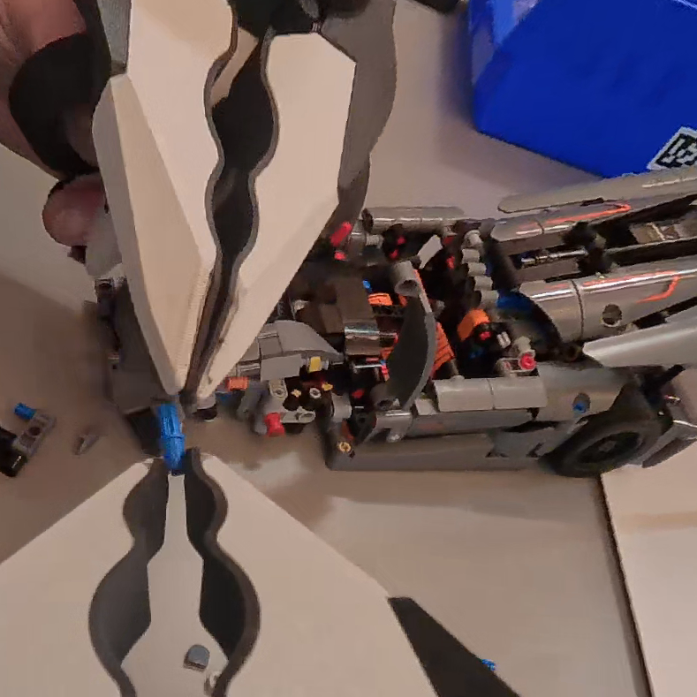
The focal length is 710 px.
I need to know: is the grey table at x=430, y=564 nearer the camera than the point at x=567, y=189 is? Yes.
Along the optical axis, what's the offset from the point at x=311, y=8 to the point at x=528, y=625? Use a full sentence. The offset in depth of the point at x=528, y=625 relative to the point at x=311, y=8 is 3.8 inches.
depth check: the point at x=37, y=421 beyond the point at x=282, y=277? Yes.
